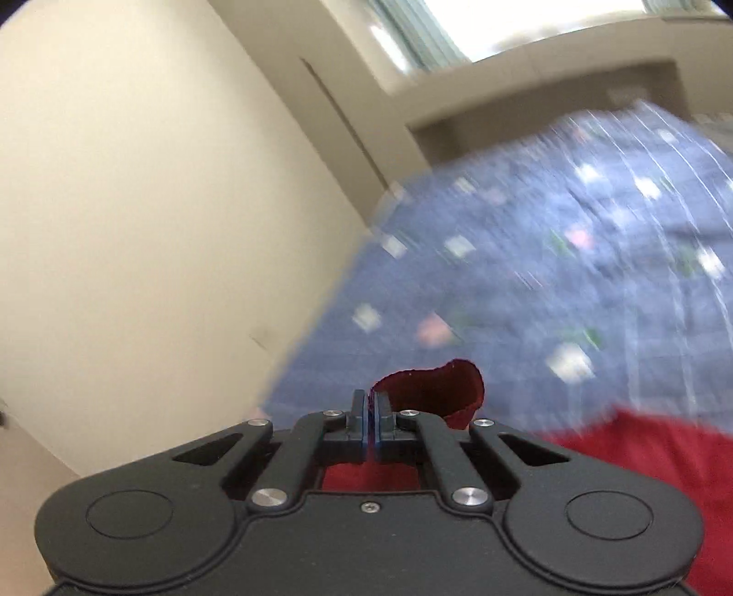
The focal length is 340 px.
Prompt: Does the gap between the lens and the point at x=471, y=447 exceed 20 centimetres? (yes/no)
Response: No.

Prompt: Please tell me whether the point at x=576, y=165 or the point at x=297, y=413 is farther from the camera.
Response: Checking the point at x=576, y=165 against the point at x=297, y=413, the farther from the camera turns out to be the point at x=576, y=165.

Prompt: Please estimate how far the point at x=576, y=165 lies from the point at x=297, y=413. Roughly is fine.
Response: The distance separating the point at x=576, y=165 and the point at x=297, y=413 is roughly 81 centimetres.

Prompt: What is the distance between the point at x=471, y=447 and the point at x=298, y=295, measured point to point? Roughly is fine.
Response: Measured in 3D, the distance from the point at x=471, y=447 to the point at x=298, y=295 is 158 centimetres.

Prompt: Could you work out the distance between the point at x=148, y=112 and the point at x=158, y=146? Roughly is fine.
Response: The distance separating the point at x=148, y=112 and the point at x=158, y=146 is roughly 19 centimetres.

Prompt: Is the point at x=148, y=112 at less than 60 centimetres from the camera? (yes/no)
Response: No.

